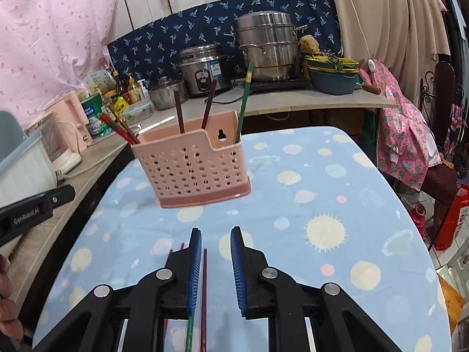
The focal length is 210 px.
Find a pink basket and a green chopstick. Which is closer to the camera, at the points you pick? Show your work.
Pink basket: pixel (196, 167), depth: about 34.4 cm
Green chopstick: pixel (251, 65), depth: about 30.2 cm
Compare the depths: 30.2 < 34.4
Closer to the camera: green chopstick
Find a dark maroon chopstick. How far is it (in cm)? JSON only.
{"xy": [203, 126], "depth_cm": 31.8}
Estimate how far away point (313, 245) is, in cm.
26.0
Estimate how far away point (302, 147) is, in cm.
46.2
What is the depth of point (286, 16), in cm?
59.9
